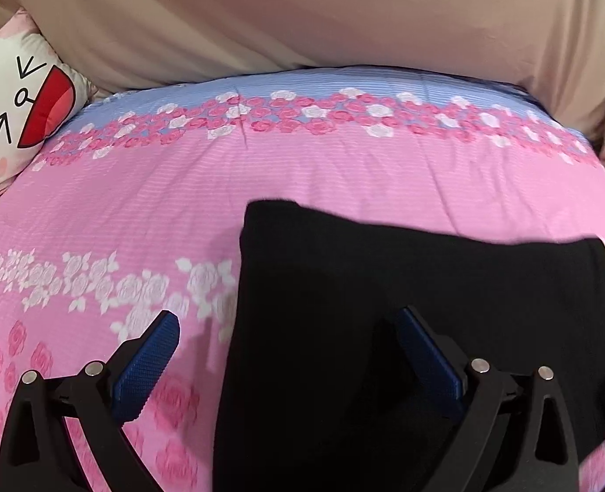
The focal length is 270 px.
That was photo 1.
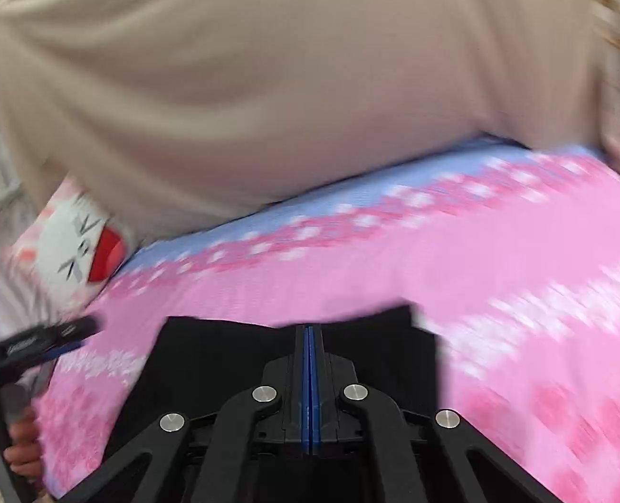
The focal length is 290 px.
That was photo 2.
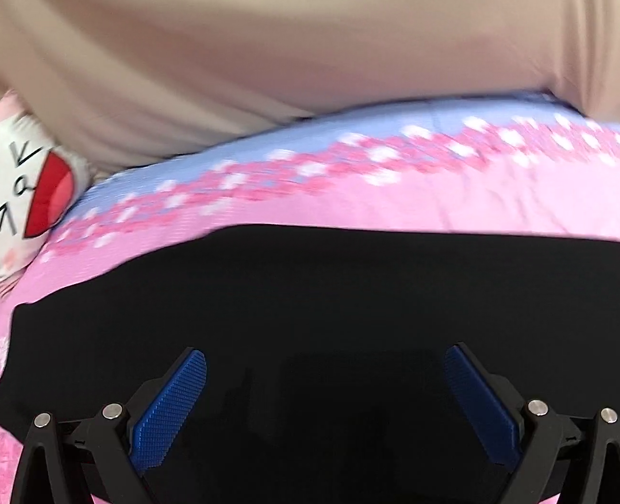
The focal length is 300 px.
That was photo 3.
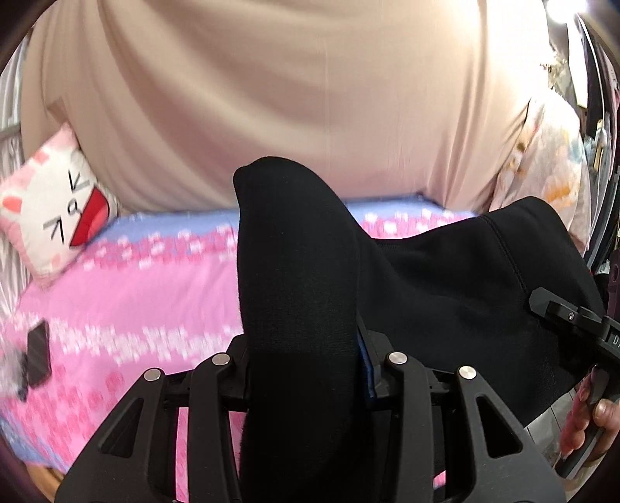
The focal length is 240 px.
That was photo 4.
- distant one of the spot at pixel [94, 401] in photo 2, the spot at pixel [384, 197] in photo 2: The spot at pixel [384, 197] in photo 2.
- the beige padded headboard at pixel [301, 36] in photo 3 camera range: 292 mm.
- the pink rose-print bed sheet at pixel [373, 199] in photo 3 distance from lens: 280 mm.
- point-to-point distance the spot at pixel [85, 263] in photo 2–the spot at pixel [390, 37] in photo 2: 903 mm.
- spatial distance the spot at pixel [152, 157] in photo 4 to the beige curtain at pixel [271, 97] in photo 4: 314 mm.
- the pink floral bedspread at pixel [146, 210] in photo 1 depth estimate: 222 mm.
